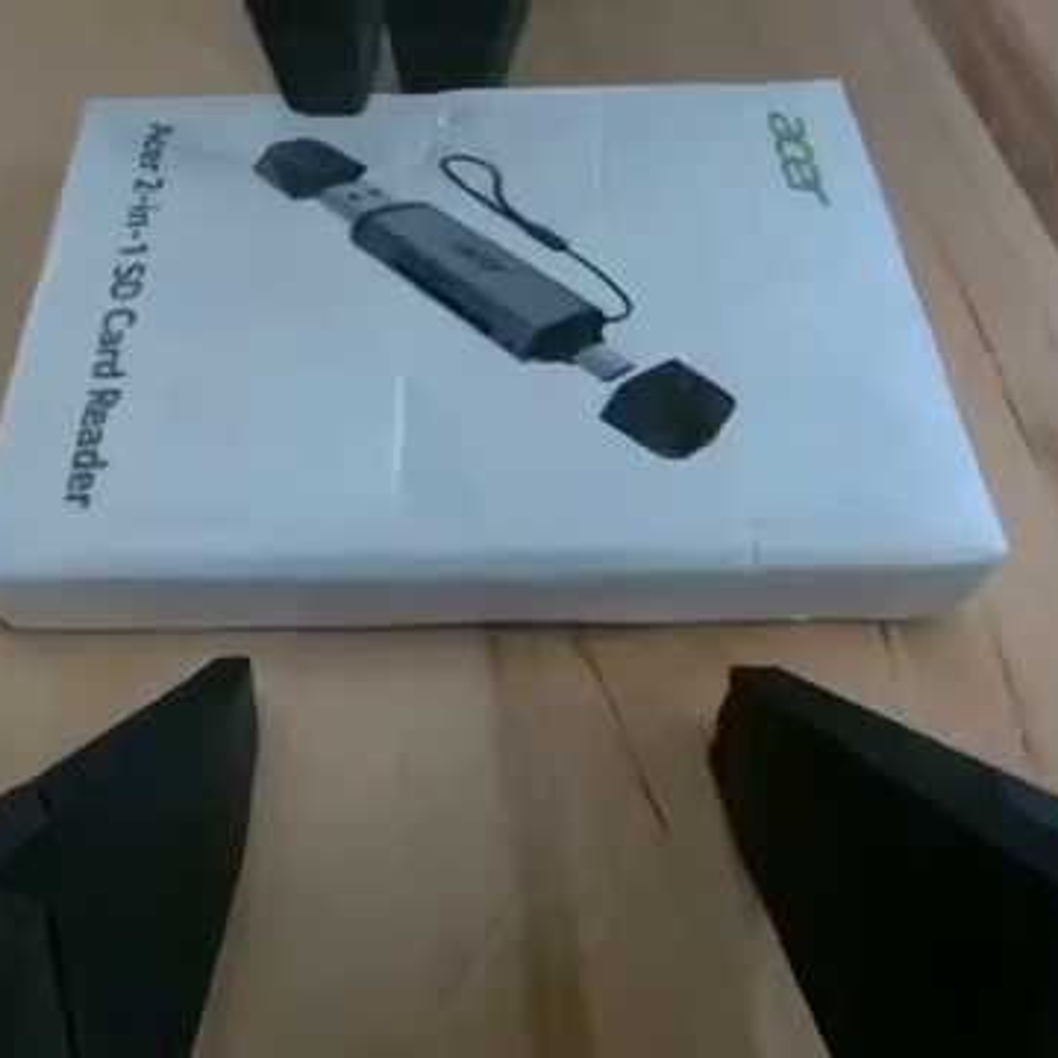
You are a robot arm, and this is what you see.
Need depth of the box from the camera. Answer in millimeters. Answer in JSON. Answer: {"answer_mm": 108}
What's the span of the box along its longest direction in millimeters? Answer in JSON. Answer: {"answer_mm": 109}
